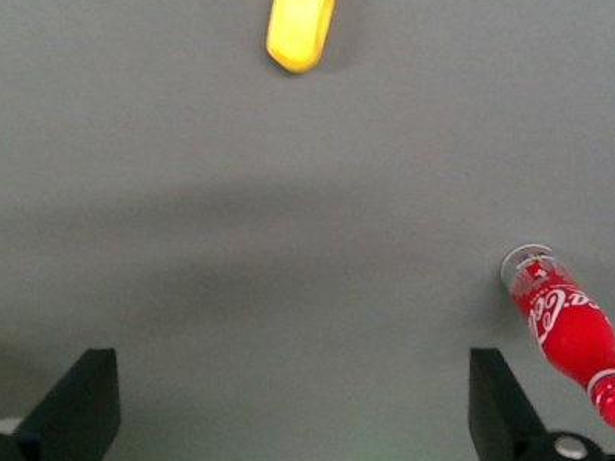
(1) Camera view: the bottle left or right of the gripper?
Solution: Right.
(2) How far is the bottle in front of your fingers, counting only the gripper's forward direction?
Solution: 22.6 cm.
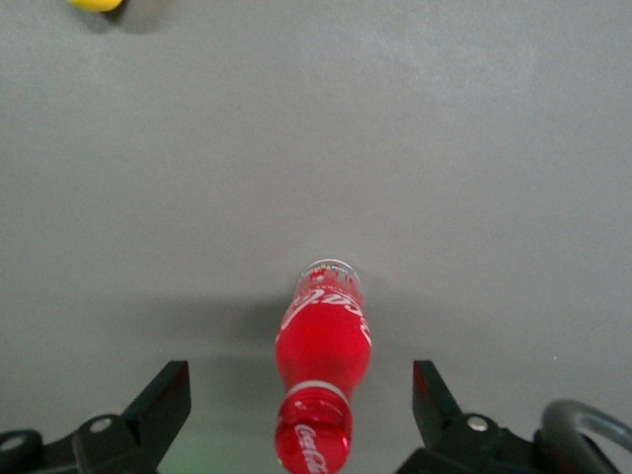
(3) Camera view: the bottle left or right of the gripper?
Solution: Right.
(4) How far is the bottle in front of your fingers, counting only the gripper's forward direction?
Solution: 1.4 cm.
